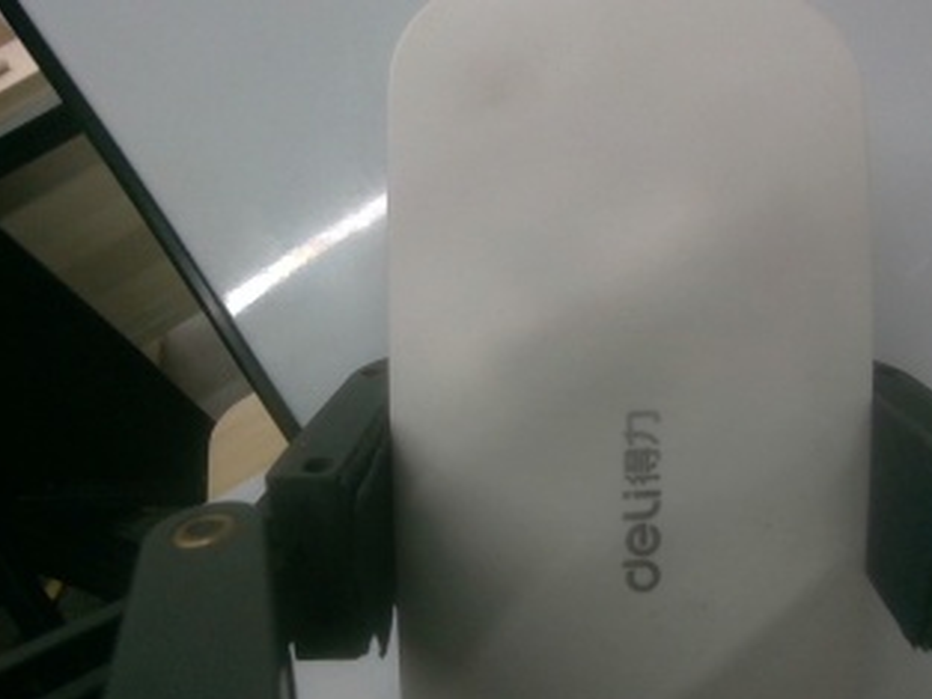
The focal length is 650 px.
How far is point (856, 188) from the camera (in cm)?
8.8
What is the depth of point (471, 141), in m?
0.086
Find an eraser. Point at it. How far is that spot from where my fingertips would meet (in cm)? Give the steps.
Where the fingertips would meet: at (615, 400), depth ≈ 11.4 cm
Eraser: at (629, 358), depth ≈ 8.5 cm
Forward = object depth − fingertip depth = 8.5 − 11.4 = -2.9 cm
Right of the fingertips ≈ 0.0 cm
Down from the fingertips ≈ -0.7 cm
Distance = √(forward² + right² + down²) = √((-2.9)² + 0.0² + (-0.7)²) = 3.0 cm
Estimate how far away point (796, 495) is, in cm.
8.7
